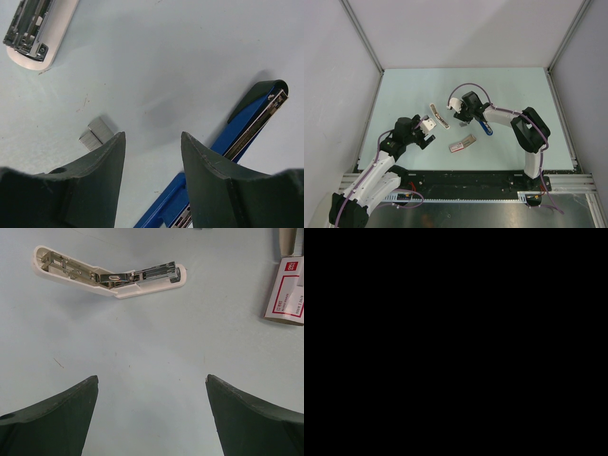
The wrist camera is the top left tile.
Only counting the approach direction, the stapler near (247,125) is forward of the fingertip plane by 2.6 centimeters.
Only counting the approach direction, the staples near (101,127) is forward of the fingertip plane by 1.6 centimeters.
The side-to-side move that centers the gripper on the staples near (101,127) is 4.7 centimeters to the left.
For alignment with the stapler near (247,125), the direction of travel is right.
